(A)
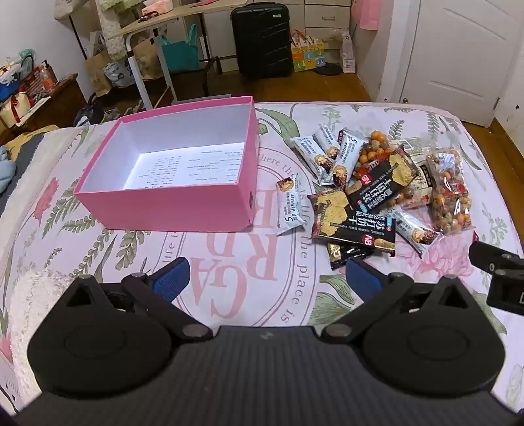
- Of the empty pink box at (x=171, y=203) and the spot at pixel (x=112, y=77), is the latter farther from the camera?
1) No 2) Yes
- 2
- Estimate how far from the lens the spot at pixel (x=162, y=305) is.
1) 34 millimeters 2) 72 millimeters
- 2
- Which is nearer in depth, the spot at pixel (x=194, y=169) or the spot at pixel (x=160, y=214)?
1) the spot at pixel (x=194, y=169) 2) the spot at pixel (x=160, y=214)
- 2
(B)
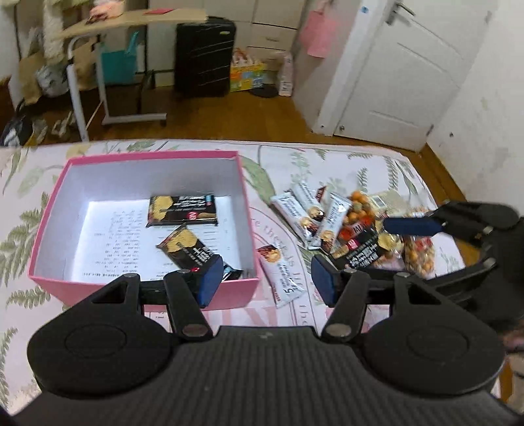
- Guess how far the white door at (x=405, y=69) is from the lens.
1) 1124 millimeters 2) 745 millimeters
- 1
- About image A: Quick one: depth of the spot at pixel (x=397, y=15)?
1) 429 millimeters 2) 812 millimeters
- 2
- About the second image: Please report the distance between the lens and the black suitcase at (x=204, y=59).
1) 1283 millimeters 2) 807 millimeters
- 1
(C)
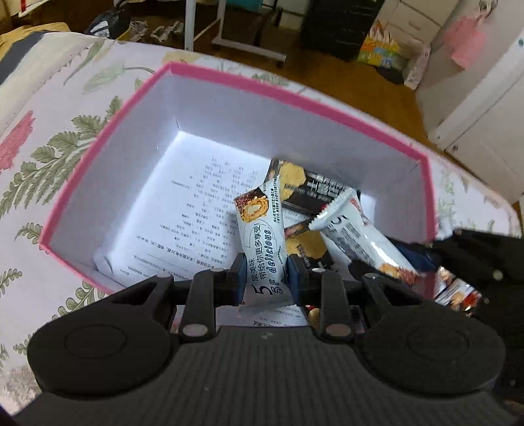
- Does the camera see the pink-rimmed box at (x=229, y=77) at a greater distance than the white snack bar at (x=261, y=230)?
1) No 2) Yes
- 2
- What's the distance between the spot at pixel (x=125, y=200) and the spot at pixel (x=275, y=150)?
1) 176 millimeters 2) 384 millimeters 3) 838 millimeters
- 1
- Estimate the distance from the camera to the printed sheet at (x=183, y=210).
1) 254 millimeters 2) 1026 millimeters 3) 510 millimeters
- 1
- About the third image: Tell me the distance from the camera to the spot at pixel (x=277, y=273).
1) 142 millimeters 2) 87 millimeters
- 1
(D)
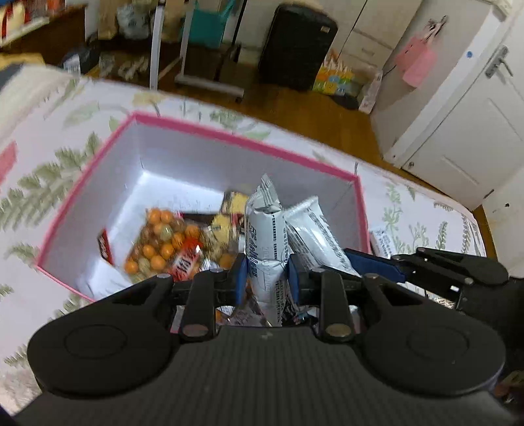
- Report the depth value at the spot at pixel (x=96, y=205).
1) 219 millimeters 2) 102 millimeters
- 1
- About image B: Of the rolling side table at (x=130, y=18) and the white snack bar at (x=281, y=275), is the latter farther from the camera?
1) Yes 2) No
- 2
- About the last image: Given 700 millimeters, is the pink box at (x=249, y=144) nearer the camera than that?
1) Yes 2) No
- 1
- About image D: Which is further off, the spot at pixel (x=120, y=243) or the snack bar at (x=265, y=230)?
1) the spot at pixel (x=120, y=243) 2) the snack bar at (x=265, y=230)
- 1
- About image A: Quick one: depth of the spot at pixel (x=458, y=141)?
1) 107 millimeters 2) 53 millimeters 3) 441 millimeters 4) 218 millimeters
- 3
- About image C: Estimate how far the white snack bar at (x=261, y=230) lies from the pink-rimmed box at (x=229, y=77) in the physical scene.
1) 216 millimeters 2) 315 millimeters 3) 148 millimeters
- 3
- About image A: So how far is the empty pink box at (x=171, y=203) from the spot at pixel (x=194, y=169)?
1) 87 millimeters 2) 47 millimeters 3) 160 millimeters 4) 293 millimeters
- 3
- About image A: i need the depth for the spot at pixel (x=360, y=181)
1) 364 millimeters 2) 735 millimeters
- 1
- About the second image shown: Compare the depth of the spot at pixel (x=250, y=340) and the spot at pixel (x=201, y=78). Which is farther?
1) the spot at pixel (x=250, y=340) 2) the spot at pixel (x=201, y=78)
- 2
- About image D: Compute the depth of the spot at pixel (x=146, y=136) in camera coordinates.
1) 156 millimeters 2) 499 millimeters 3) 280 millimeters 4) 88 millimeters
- 3
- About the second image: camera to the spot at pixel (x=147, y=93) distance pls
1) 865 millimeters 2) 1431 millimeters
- 2
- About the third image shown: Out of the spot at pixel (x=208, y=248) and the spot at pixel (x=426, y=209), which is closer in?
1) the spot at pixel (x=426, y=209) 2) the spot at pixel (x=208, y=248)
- 1
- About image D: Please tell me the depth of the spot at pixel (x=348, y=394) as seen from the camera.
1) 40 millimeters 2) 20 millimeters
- 1
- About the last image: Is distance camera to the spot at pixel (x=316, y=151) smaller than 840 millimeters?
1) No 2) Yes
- 2
